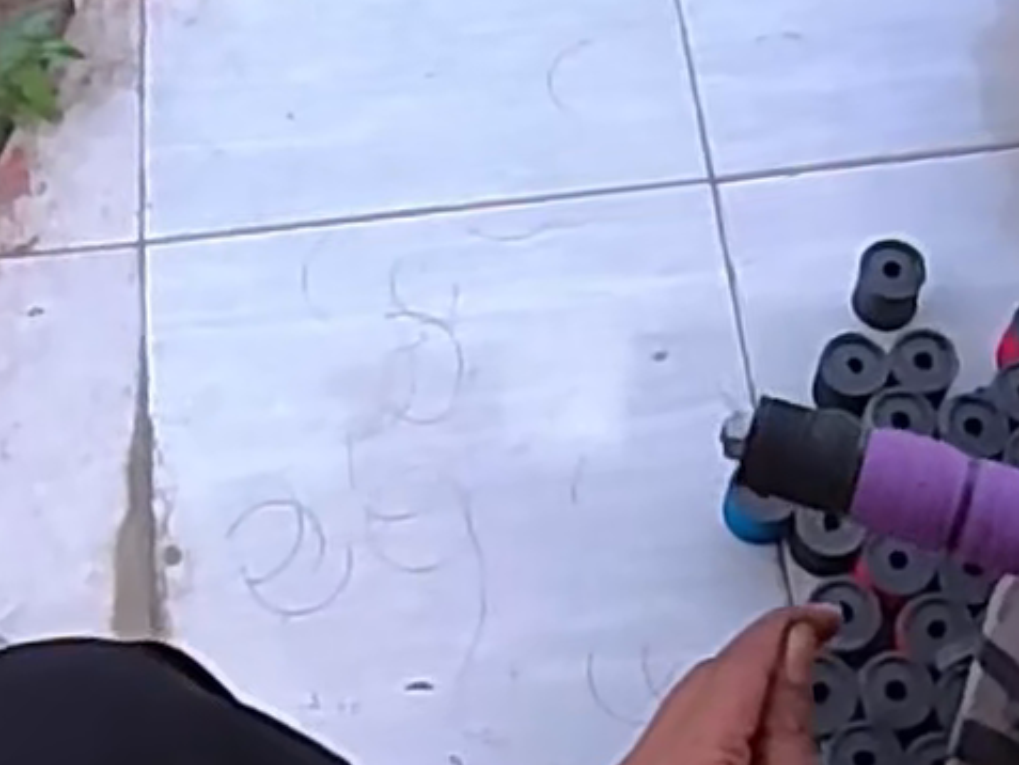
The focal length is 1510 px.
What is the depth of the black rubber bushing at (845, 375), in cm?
98.9
